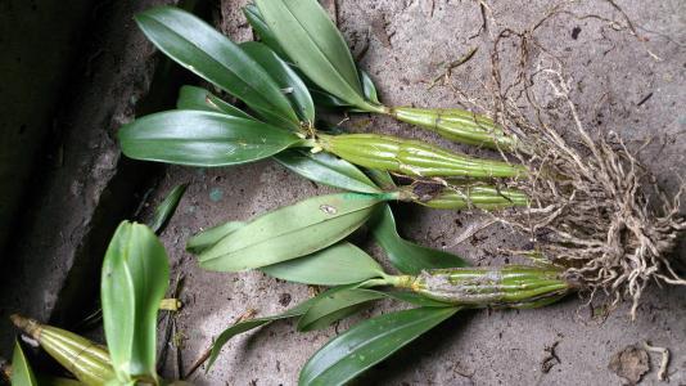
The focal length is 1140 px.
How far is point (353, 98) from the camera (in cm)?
75.7
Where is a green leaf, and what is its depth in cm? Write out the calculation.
Pixel: (290, 232)
Edge pixels: (201, 264), (380, 200)
Size in pixels = √((380 − 201)² + (264 − 200)²) = 190 px
Real size ≈ 12.5 cm
Depth = focal length × real size / size in pixels = 1140 × 12.5 / 190 = 75.0 cm
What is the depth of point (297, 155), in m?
0.765
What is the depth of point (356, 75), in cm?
76.1
